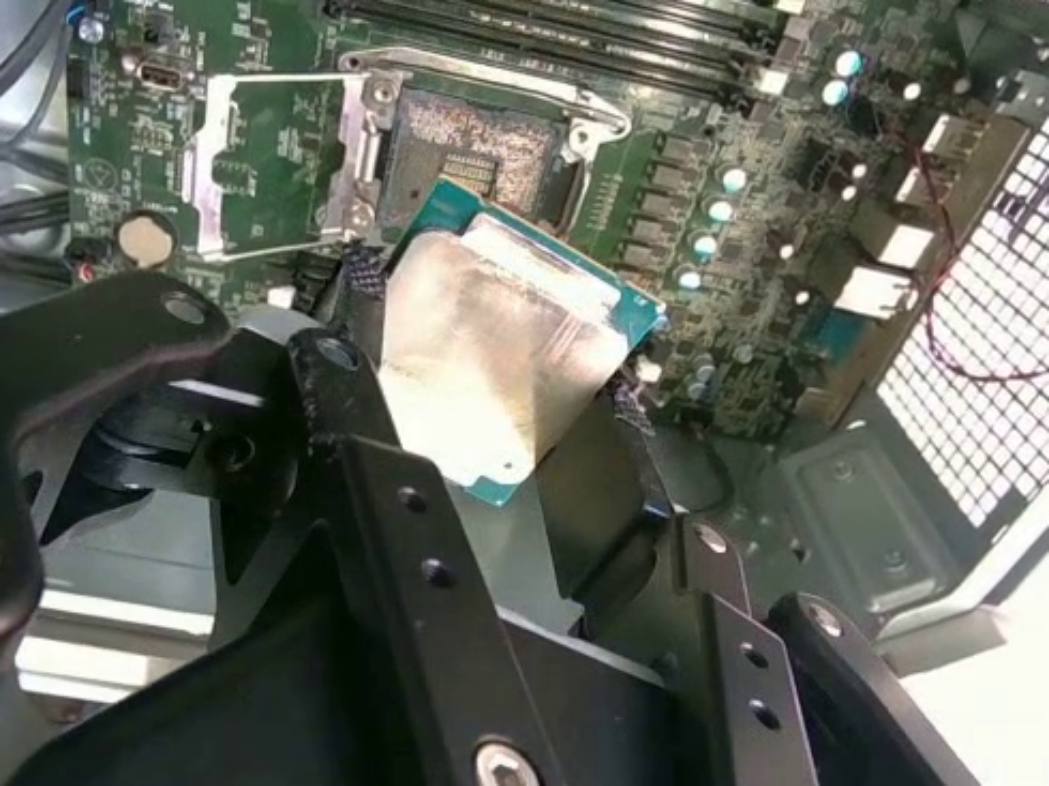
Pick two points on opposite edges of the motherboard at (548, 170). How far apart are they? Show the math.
Actual span ≈ 29.5 cm
Endpoints: (73, 170), (895, 170)
Span in the image = 895 − 73 = 822 px
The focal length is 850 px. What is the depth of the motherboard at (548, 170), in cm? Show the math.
Distance = focal length × actual span ÷ span in the image = 850 × 29.5 ÷ 822 = 30.5 cm
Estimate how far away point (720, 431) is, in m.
0.372
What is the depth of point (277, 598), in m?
0.094
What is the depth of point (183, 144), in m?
0.304
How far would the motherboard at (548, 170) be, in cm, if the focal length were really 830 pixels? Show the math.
Distance = focal length × actual span ÷ span in the image = 830 × 29.5 ÷ 822 = 29.8 cm
